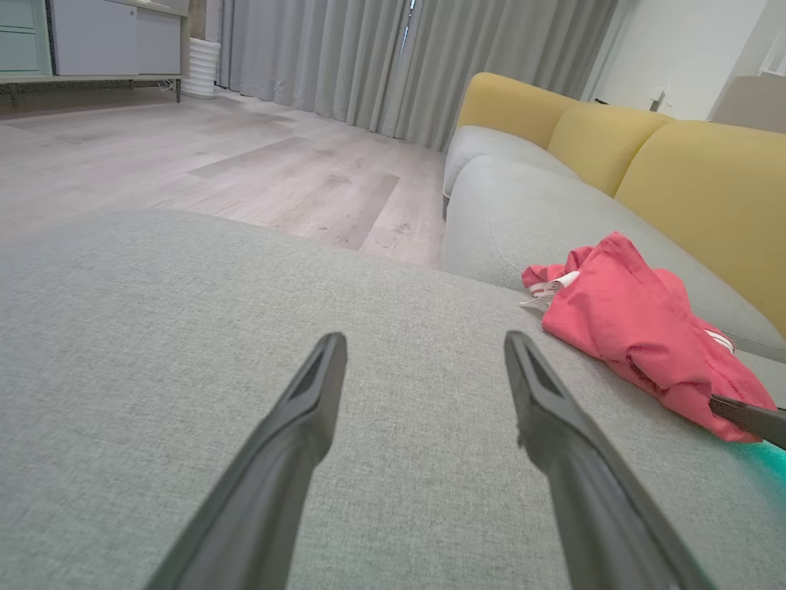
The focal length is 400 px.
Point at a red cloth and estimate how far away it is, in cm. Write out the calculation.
Location: (621, 314)
Edge pixels: (555, 264), (773, 403)
Apparent size = sqrt((773 - 555)**2 + (403 - 264)**2) = 259 px
Physical size ~ 21.0 cm
Depth = focal length * physical size / apparent size = 400 * 21.0 / 259 = 32.4 cm
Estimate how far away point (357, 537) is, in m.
0.162
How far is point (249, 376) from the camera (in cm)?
21.7
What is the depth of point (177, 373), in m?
0.207
